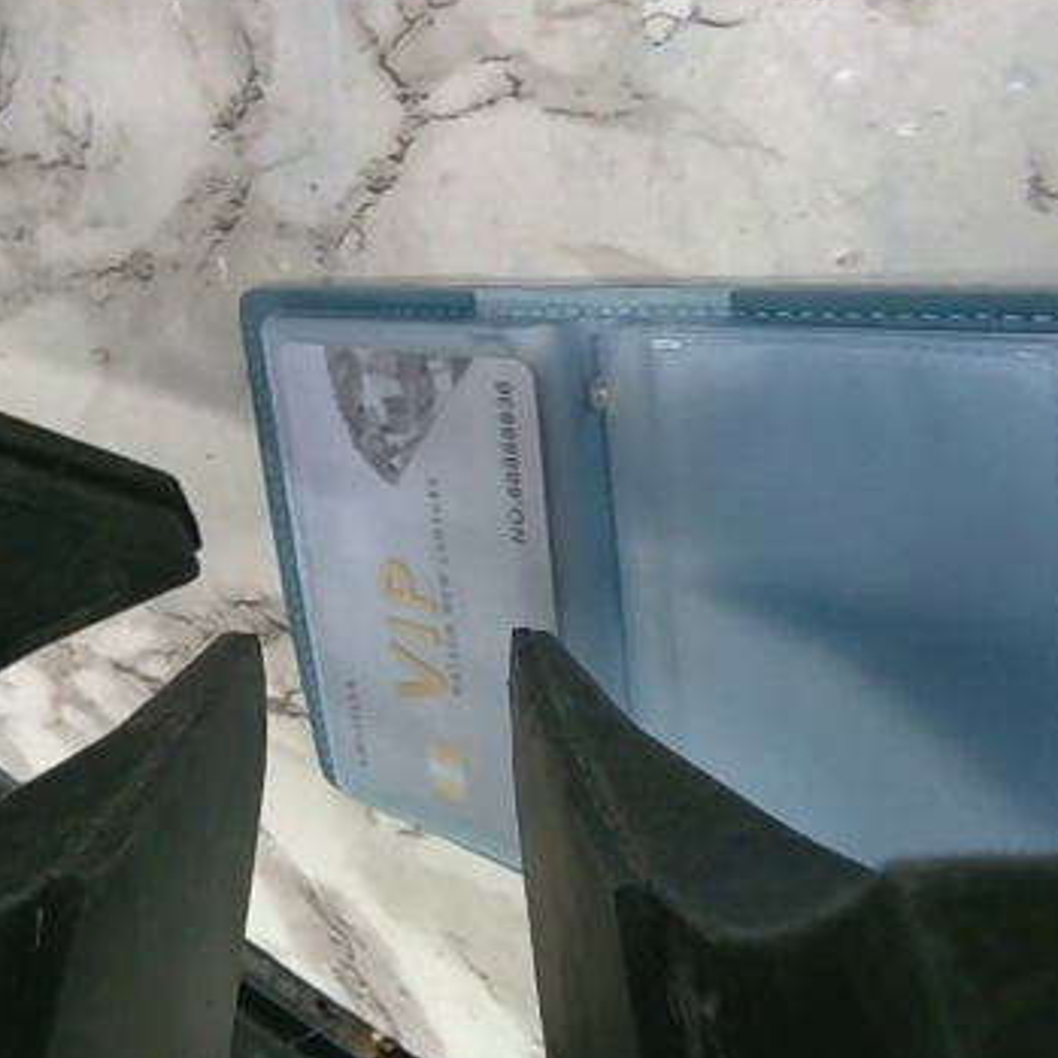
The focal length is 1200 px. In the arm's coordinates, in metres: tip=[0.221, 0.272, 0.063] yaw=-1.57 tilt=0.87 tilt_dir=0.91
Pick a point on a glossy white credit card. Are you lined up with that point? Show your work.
Glossy white credit card: at (413, 474)
Spot straight below the gripper: (571, 558)
Offset right in the image ≈ -0.030 m
Offset up in the image ≈ 0.006 m
Image right, in the arm's axes = (cos(yaw), sin(yaw)) = (cos(-1.57), sin(-1.57)) = (0.001, -1.000)
Image up, in the arm's axes = (-sin(yaw), cos(yaw)) = (1.000, 0.001)
Move = offset right × image right + offset up × image up = -0.030 × (0.001, -1.000) + 0.006 × (1.000, 0.001) = (0.006, 0.030) m
New position = tip + move = (0.221, 0.272) + (0.006, 0.030) = (0.227, 0.302) m
Distance to move = √(0.006² + 0.030²) = 0.031 m
Lined up (within 0.02 m)? 0.031 ≥ 0.02, so no
